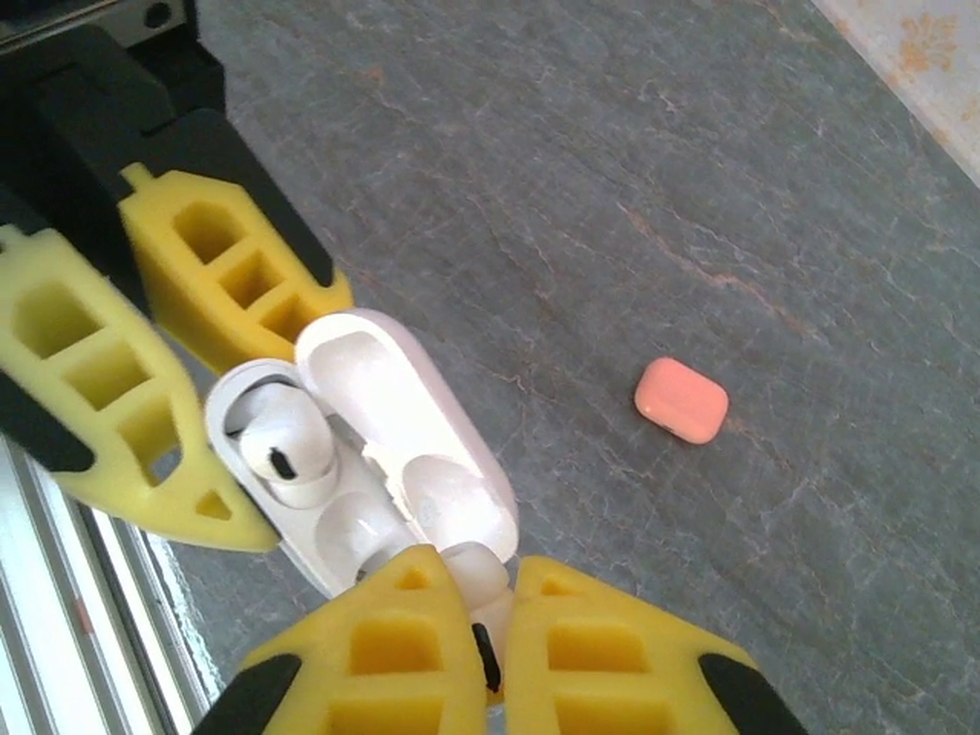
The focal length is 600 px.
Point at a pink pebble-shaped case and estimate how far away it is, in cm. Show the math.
Location: (682, 398)
Edge pixels: (641, 378), (722, 424)
Size in pixels = √((722 - 641)² + (424 - 378)²) = 93 px
Real size ≈ 6.0 cm
Distance from the camera = focal length × real size / size in pixels = 600 × 6.0 / 93 = 38.7 cm
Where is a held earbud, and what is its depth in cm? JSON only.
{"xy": [478, 579], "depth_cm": 8.4}
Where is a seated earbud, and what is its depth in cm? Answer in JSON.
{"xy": [277, 444], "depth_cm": 9.9}
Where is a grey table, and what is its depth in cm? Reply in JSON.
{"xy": [643, 184], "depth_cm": 47.2}
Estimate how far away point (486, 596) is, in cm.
8.2
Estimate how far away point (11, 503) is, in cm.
33.4
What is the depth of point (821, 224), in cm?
48.4
